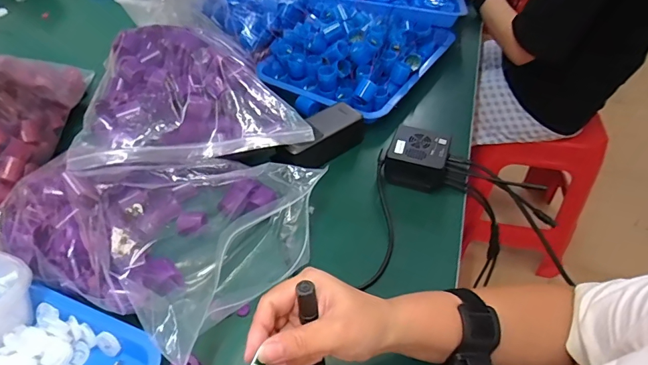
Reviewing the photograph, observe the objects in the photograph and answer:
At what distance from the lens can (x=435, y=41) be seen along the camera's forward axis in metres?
0.831

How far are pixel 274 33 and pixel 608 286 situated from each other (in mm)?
655

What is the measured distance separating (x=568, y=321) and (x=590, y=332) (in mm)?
32

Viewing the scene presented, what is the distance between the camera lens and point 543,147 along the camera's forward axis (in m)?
1.081

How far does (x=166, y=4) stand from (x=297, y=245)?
60.3cm

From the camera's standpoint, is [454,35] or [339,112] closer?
[339,112]

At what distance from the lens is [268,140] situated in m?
0.550

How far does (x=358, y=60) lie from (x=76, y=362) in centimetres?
56.2

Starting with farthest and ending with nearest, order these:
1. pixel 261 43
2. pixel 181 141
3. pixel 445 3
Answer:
pixel 445 3
pixel 261 43
pixel 181 141

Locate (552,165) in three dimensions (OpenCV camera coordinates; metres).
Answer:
(0.614, -0.045, 1.125)

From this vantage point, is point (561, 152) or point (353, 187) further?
point (561, 152)

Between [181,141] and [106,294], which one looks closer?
[106,294]

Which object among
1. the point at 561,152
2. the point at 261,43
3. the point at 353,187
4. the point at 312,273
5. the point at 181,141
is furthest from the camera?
the point at 561,152

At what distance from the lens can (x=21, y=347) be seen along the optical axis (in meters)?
0.401

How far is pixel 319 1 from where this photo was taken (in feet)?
2.708

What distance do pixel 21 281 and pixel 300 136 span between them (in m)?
0.346

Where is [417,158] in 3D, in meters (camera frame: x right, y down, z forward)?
(0.124, -0.032, 0.559)

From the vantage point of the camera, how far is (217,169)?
53.3cm

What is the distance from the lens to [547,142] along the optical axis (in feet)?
3.524

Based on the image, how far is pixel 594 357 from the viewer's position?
32.7 centimetres

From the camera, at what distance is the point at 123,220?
49.2 centimetres

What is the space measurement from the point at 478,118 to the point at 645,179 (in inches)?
53.45

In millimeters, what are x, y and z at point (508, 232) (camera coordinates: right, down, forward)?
(596, 162, 1350)
